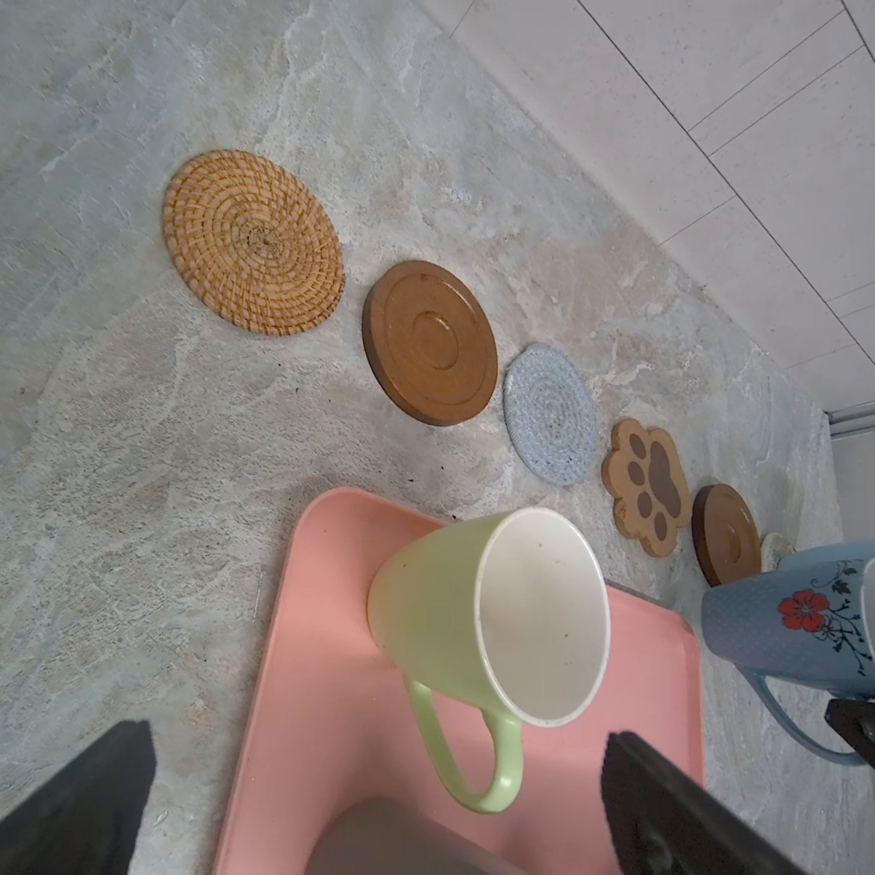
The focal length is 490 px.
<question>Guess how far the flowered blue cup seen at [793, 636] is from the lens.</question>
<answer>33.7 centimeters</answer>
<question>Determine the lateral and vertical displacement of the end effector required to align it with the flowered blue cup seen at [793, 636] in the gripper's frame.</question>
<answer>28.7 centimeters right, then 16.3 centimeters down</answer>
